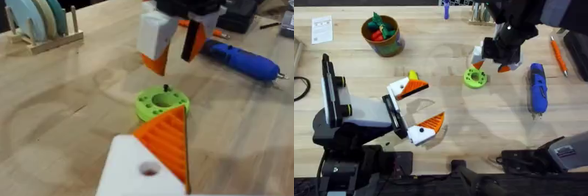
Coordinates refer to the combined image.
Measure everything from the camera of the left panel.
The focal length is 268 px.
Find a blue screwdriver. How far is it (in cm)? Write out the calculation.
Location: (242, 59)
Edge pixels: (239, 71), (247, 52)
Span in the image = √((247 − 239)² + (71 − 52)²) = 21 px
Physical span ≈ 4.4 cm
Distance from the camera = focal length × physical span ÷ span in the image = 268 × 4.4 ÷ 21 = 56.2 cm
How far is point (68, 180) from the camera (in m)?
0.318
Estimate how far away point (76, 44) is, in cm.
59.2
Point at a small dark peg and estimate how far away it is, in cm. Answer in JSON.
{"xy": [166, 88], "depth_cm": 45.5}
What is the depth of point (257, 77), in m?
0.562
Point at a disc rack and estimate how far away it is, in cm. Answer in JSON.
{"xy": [57, 42], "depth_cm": 56.9}
